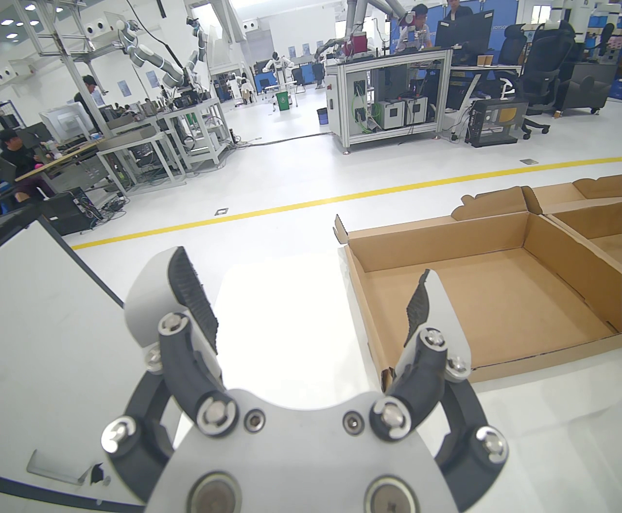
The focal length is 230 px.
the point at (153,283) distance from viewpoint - 8.7cm.
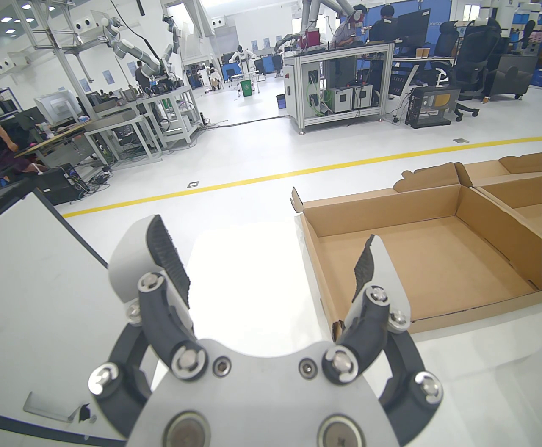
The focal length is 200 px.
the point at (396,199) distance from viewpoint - 38.2cm.
